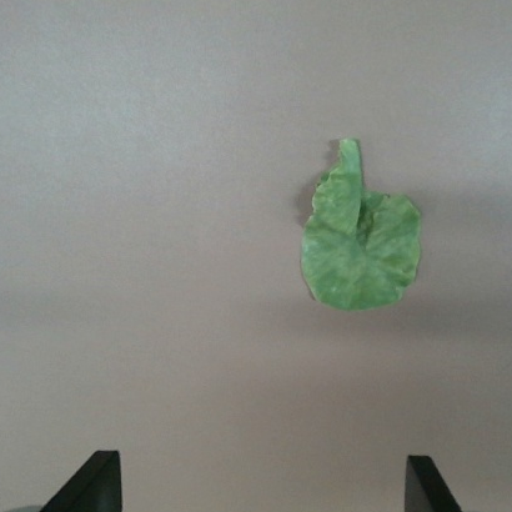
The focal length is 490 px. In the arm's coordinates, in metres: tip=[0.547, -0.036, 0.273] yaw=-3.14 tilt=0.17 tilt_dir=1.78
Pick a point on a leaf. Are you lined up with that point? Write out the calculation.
Leaf: at (361, 250)
Where the gripper would land: (271, 287)
Error right in the picture ≈ 0.079 m
Error up in the picture ≈ 0.033 m
Picture right, in the arm's axes = (cos(yaw), sin(yaw)) = (cos(-3.14), sin(-3.14)) = (-1.000, -0.002)
Picture up, in the arm's axes = (-sin(yaw), cos(yaw)) = (0.002, -1.000)
Move = error right · picture right + error up · picture up = 0.079 · (-1.000, -0.002) + 0.033 · (0.002, -1.000) = (-0.079, -0.033) m
Target = tip + move = (0.547, -0.036) + (-0.079, -0.033) = (0.468, -0.069) m
Length of the move = √((-0.079)² + (-0.033)²) = 0.086 m
Lined up (within 0.02 m)? 0.086 ≥ 0.02, so no
